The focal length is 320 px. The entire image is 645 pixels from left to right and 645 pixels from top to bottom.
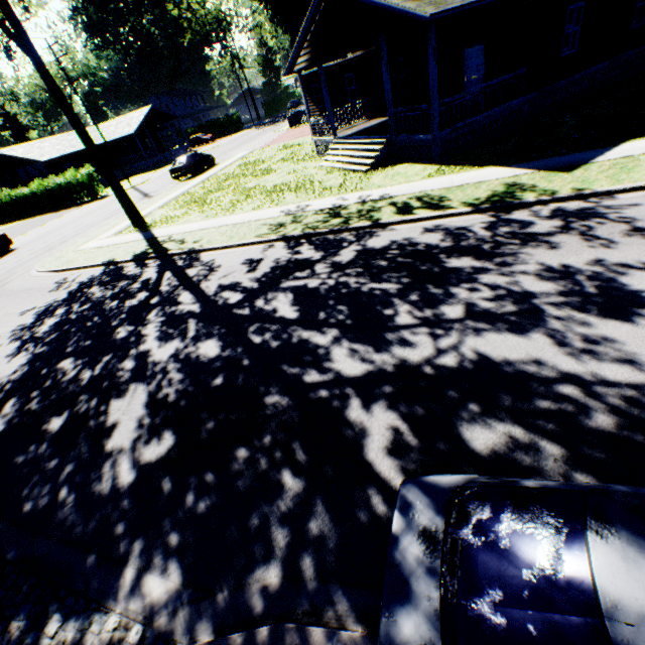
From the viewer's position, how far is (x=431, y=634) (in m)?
1.88

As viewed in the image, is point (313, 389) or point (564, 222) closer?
point (313, 389)

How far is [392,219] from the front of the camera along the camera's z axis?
9.49m

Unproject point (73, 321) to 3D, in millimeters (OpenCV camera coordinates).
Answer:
(-7607, -15, 9836)

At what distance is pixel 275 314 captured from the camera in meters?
7.21

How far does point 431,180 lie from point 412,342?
321 inches

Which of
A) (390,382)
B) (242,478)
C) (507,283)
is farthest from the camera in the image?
(507,283)

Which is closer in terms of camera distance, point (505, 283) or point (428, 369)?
point (428, 369)

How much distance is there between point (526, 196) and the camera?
8438 millimetres

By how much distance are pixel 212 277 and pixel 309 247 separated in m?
3.10

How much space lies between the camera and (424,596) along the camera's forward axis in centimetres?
202

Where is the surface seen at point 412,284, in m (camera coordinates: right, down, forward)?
(1.90, -0.80, 6.79)

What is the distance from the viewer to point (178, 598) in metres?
3.38

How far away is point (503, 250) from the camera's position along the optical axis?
6.93 m

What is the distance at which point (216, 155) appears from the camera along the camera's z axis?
36.5 metres

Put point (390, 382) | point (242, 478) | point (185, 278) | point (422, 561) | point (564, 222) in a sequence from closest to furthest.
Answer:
point (422, 561), point (242, 478), point (390, 382), point (564, 222), point (185, 278)

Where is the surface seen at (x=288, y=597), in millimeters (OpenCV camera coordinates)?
(-329, 2679, 3146)

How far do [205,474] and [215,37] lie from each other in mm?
83422

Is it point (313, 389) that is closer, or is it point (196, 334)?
point (313, 389)

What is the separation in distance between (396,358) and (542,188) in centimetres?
698

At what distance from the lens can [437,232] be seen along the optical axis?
837cm

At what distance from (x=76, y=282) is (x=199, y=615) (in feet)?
45.1

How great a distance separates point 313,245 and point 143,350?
213 inches
